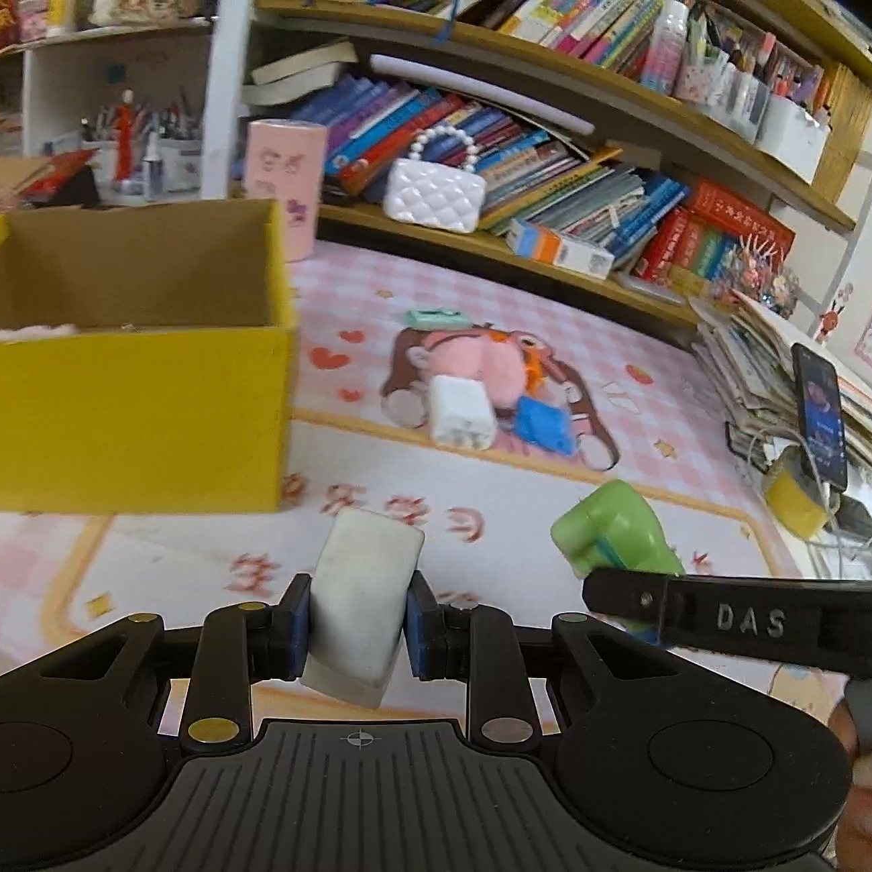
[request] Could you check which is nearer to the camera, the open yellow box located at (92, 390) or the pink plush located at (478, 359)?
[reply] The open yellow box
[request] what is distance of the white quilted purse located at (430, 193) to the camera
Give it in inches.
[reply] 22.3 inches
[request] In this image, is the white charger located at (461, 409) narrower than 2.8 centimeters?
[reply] No
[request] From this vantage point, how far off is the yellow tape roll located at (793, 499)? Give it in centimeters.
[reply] 34.6 centimeters
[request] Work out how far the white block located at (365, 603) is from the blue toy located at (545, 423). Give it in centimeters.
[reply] 27.5 centimeters
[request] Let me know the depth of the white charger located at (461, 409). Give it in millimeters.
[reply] 341 millimeters
